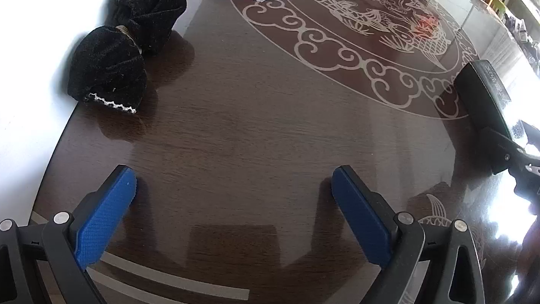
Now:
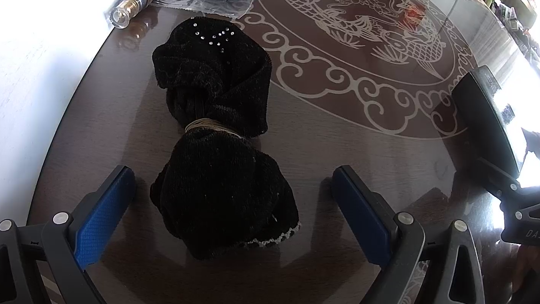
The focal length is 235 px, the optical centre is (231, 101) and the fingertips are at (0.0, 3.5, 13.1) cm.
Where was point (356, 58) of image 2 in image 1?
[365, 43]
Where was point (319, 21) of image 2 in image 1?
[333, 11]
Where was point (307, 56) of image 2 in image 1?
[322, 37]
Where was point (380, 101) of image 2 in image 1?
[386, 79]
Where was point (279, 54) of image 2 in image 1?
[297, 33]
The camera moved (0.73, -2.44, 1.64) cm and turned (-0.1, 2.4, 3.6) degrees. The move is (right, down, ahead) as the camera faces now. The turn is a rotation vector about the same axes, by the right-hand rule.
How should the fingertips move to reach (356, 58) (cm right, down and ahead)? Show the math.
In image 1: (365, 43)
Lens distortion: too large to triangulate
Depth ≈ 16.6 cm
Right of the camera ≈ 10.0 cm
Down from the camera ≈ -3.4 cm
Offset = (right, down, depth) − fingertips = (10.0, -3.4, 16.6) − (0.0, 3.5, 13.1) = (10.0, -6.9, 3.5) cm
Between the fingers? no
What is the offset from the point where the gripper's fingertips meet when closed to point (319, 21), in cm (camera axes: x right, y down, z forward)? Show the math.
In image 1: (333, 11)
Lens distortion: too large to triangulate
Depth ≈ 19.3 cm
Right of the camera ≈ 8.0 cm
Down from the camera ≈ -7.2 cm
Offset = (right, down, depth) − fingertips = (8.0, -7.2, 19.3) − (0.0, 3.5, 13.1) = (8.0, -10.7, 6.2) cm
Between the fingers? no
